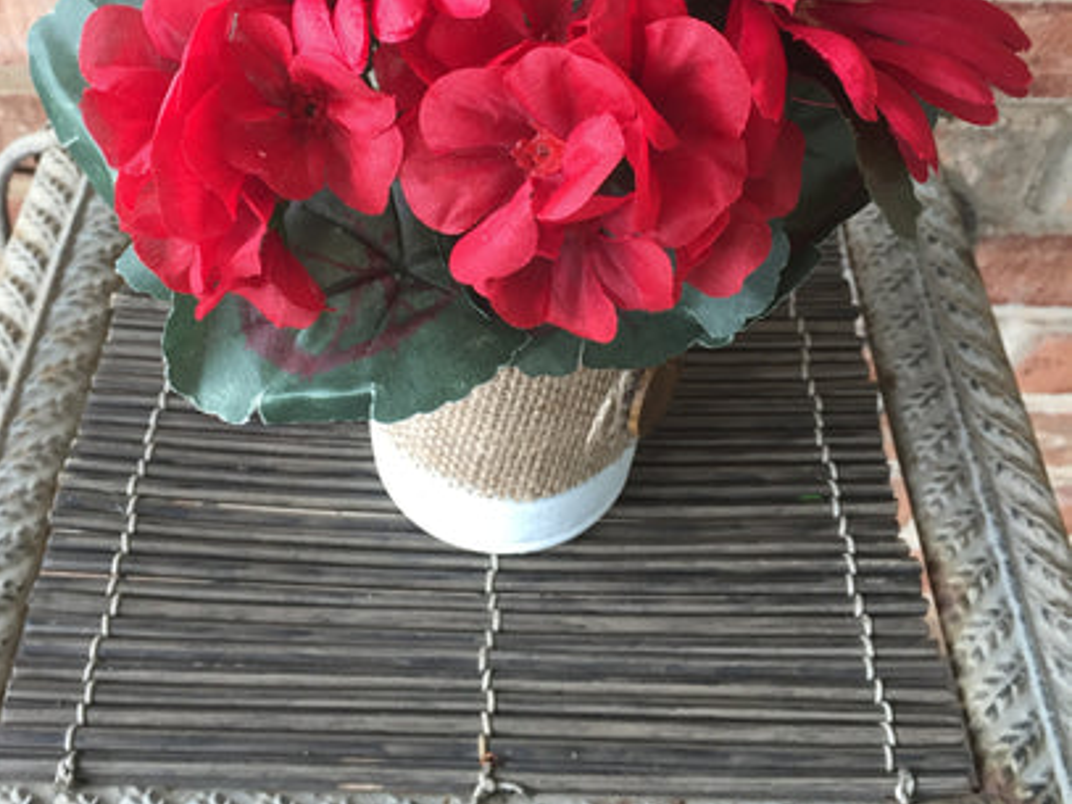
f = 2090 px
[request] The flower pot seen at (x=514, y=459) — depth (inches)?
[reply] approx. 24.6 in
